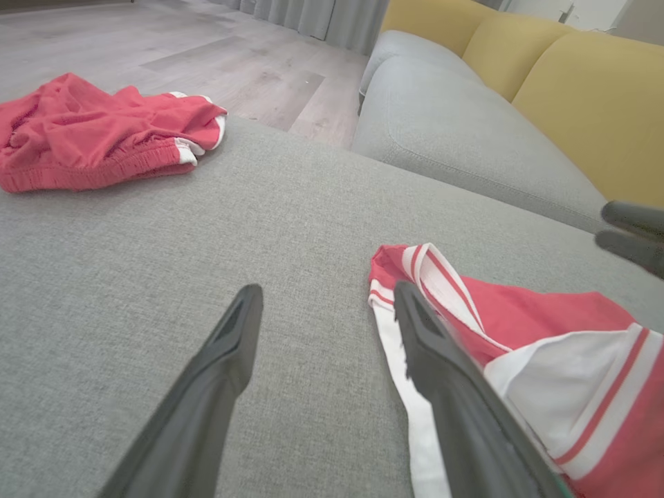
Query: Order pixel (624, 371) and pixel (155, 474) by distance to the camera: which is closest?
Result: pixel (155, 474)
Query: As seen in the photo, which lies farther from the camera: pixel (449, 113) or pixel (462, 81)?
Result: pixel (462, 81)
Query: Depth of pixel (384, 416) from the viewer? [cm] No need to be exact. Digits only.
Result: 18
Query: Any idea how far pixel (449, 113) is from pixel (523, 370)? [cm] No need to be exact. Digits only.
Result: 77
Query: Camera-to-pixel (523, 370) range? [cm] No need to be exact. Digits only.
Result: 18
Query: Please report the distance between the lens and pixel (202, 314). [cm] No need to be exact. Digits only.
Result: 19
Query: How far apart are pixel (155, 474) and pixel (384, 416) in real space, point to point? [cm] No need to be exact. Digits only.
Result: 15
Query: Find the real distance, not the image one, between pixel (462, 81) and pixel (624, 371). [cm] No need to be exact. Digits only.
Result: 132
